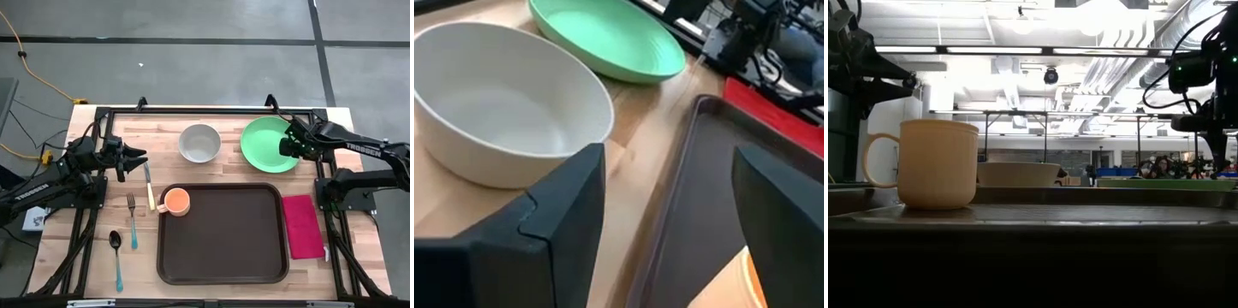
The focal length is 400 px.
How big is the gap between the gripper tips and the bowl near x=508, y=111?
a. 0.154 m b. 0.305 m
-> b
